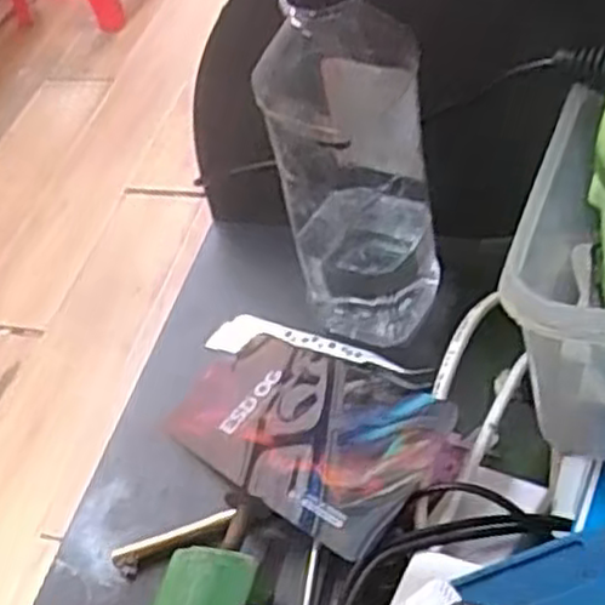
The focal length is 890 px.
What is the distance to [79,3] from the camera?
2.34 m

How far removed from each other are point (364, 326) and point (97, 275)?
1283 mm

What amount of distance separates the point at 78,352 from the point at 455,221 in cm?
124.7

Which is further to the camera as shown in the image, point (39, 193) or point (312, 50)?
point (39, 193)

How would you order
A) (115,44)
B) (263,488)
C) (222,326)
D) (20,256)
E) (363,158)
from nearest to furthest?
(263,488), (363,158), (222,326), (20,256), (115,44)

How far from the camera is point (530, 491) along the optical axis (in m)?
0.35

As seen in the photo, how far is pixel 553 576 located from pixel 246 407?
0.18 m

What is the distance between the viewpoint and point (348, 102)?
1.330ft

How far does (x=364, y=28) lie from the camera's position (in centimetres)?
36.9

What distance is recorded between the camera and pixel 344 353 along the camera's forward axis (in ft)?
1.46

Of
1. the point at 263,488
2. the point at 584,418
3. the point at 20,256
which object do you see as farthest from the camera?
the point at 20,256

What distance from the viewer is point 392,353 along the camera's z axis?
439 millimetres

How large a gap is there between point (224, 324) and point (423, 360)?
0.374ft

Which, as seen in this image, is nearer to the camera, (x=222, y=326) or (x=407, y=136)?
(x=407, y=136)

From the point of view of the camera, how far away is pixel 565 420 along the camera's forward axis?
31.7 cm

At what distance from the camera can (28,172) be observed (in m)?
2.02

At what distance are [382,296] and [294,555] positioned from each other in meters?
0.14

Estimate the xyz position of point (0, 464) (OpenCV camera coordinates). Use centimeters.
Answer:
(-52.1, 28.2, 151.4)

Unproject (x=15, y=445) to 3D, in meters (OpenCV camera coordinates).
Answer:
(-0.503, 0.252, 1.539)

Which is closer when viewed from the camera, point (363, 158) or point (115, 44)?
point (363, 158)

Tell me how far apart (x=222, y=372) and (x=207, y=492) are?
3.03 inches

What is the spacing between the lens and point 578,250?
1.194 feet

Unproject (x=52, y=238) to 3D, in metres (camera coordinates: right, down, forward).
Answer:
(-0.517, -0.129, 1.865)
